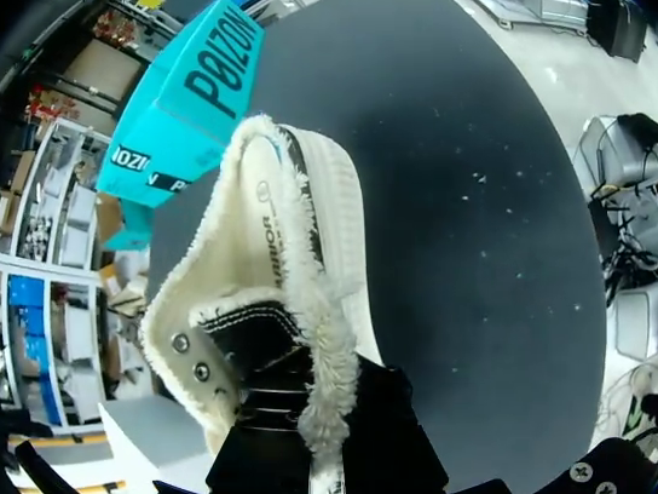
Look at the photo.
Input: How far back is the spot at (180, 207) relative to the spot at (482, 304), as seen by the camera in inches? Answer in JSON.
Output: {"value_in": 9.1}
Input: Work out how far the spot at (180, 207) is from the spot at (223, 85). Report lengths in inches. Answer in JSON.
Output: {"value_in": 8.9}
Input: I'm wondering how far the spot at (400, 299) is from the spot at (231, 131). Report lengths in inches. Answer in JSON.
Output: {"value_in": 12.5}
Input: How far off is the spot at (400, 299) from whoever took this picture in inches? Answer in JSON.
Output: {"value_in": 8.0}
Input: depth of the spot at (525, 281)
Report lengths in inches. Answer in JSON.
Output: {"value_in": 6.2}
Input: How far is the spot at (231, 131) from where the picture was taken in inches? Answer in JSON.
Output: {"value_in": 12.8}
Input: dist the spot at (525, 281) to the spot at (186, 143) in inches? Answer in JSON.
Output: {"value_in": 16.3}
